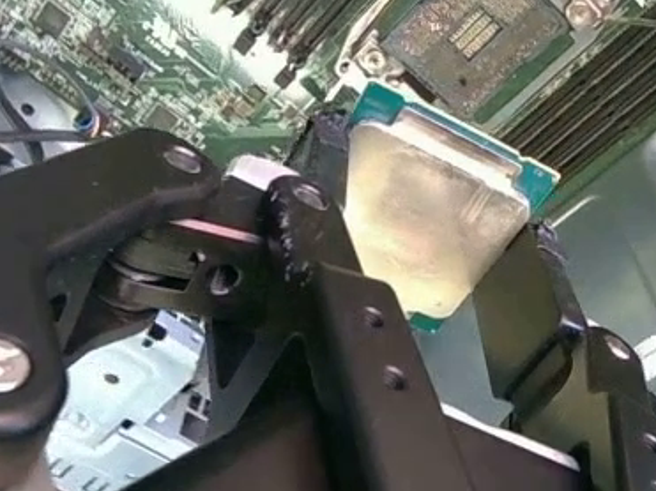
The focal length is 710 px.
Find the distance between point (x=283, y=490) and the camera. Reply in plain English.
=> The camera sees point (x=283, y=490) at a depth of 2.7in.
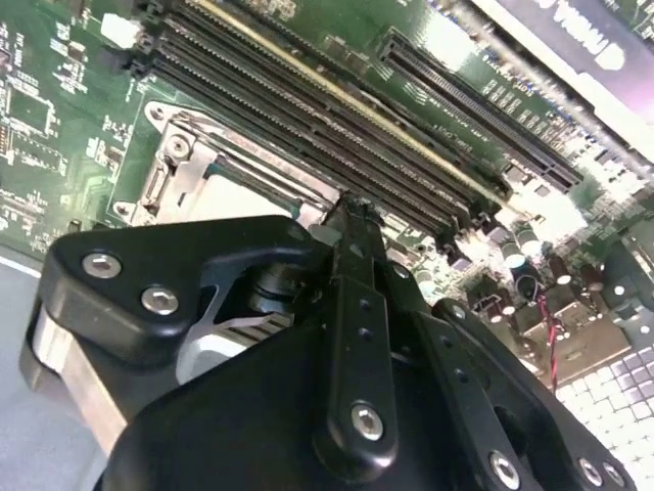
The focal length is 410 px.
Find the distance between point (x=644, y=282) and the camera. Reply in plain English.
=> The camera sees point (x=644, y=282) at a depth of 6.6in.
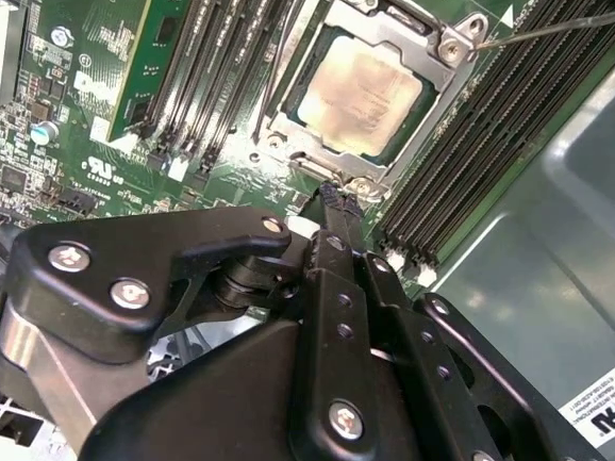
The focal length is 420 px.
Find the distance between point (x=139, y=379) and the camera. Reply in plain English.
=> The camera sees point (x=139, y=379) at a depth of 2.6in.
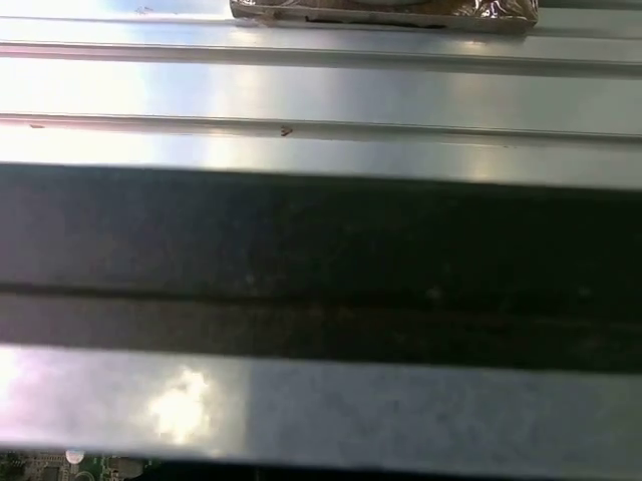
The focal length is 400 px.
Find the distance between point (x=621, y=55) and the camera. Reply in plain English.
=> The camera sees point (x=621, y=55) at a depth of 8.3in.
